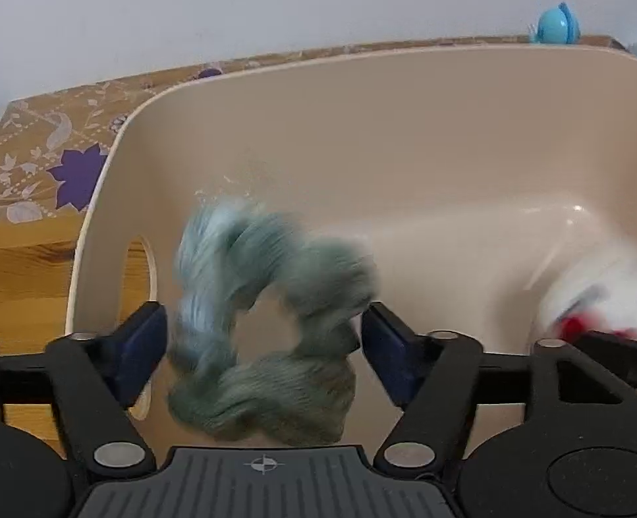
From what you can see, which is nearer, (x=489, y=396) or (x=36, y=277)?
(x=489, y=396)

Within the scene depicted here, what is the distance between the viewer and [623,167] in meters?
0.269

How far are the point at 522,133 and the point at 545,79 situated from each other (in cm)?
3.7

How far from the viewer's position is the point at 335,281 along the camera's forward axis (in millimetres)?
126

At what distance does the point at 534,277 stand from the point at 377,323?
0.191m

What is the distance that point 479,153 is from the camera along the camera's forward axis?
27.7 cm

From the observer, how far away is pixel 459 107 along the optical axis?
0.252m

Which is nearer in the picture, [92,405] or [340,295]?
[92,405]

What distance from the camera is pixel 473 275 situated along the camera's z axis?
0.925 ft

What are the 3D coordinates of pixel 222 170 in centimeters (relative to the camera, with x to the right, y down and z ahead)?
(-5.0, -4.6, 25.0)

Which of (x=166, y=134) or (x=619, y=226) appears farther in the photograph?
(x=619, y=226)

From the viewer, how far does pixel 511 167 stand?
288 mm

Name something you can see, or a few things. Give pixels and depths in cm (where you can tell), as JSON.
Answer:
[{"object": "green knitted scrunchie", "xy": [267, 323]}, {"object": "wooden table", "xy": [4, 271], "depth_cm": 29.4}]

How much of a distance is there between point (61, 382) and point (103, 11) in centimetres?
43.8

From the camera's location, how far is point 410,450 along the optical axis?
0.223 ft

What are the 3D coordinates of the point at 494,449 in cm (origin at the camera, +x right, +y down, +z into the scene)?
(2.6, 2.8, 6.5)

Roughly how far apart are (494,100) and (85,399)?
0.250 m

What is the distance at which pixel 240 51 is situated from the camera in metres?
0.460
